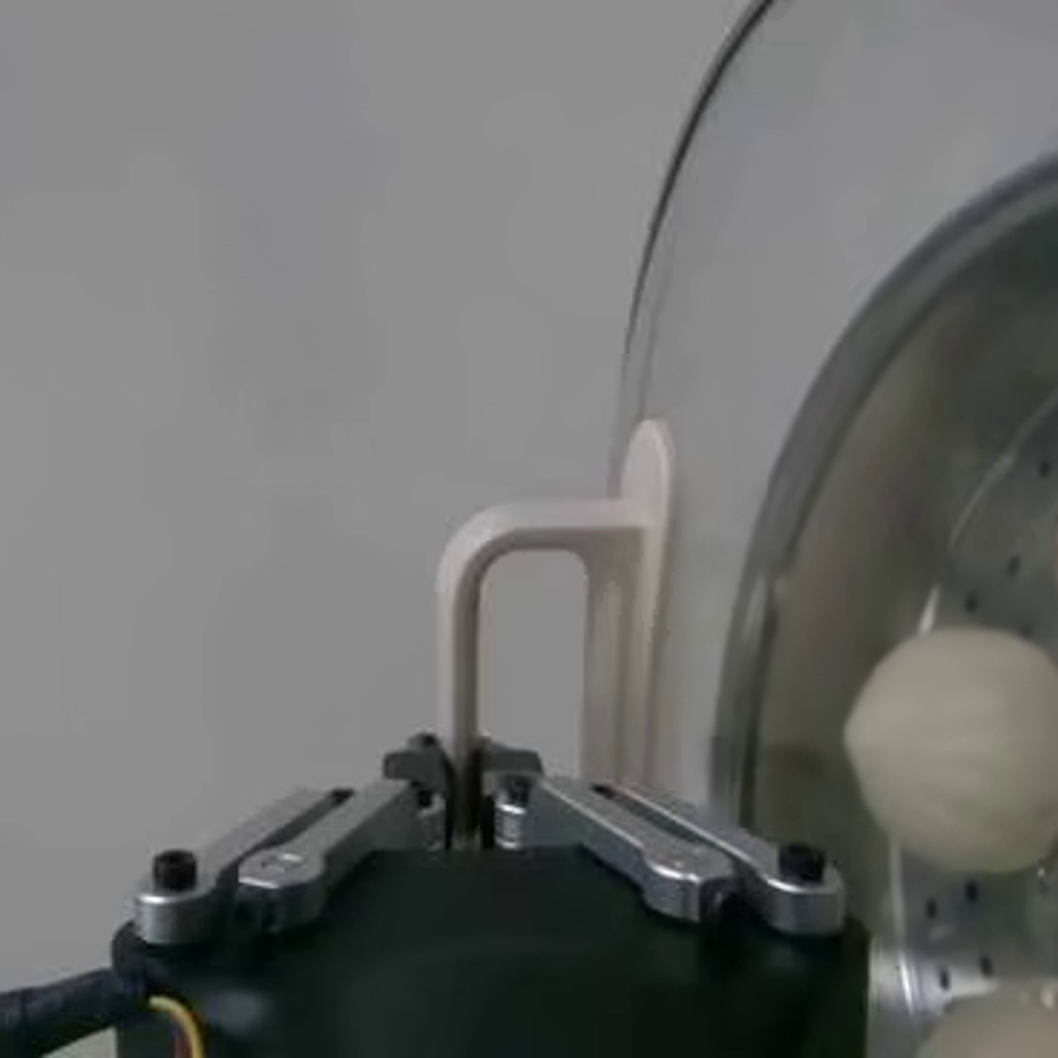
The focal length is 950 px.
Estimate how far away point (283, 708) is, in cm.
57.5
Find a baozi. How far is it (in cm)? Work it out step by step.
Position in the image: (967, 748)
Endpoints: (917, 854), (1022, 643)
Apparent size = √((1022 − 917)² + (854 − 643)²) = 236 px
Physical size ≈ 7.4 cm
Distance from the camera = focal length × physical size ÷ apparent size = 950 × 7.4 ÷ 236 = 29.8 cm
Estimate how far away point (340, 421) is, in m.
0.55
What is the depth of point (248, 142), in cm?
53.6
